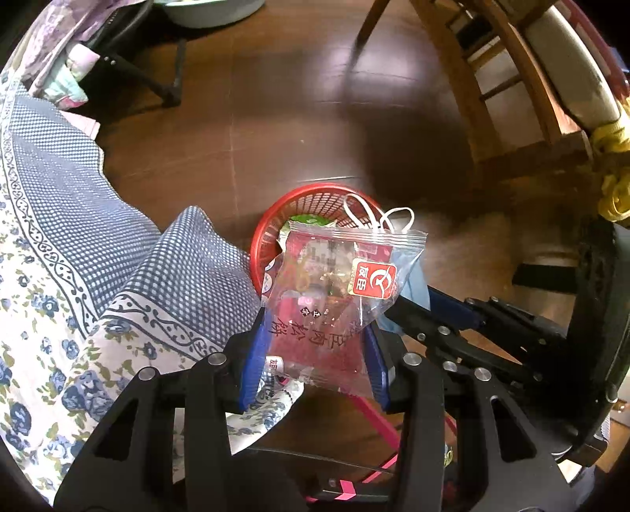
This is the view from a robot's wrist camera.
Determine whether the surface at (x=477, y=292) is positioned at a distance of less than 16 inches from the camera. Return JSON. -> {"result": false}
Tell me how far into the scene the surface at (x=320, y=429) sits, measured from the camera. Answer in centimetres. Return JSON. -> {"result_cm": 53.7}
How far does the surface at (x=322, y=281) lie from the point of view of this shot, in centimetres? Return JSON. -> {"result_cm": 9.8}
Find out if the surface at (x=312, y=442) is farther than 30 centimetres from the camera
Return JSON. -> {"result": true}
